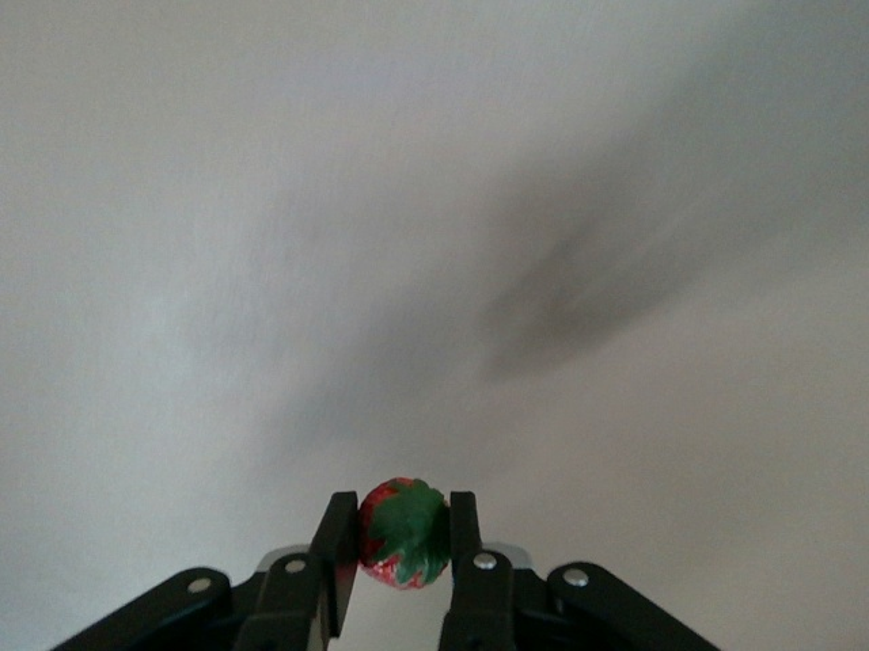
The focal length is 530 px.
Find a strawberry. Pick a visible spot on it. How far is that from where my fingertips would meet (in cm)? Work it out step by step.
Where the fingertips would meet: pixel (403, 518), depth ≈ 16.4 cm
Strawberry: pixel (402, 514), depth ≈ 14.7 cm
Ahead = object depth − fingertip depth = 14.7 − 16.4 = -1.7 cm
Right of the fingertips ≈ 0.1 cm
Down from the fingertips ≈ -0.7 cm
Distance = √(ahead² + right² + down²) = √((-1.7)² + 0.1² + (-0.7)²) = 1.8 cm
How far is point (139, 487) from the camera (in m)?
0.275
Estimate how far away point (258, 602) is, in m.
0.102
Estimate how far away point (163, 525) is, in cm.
28.7
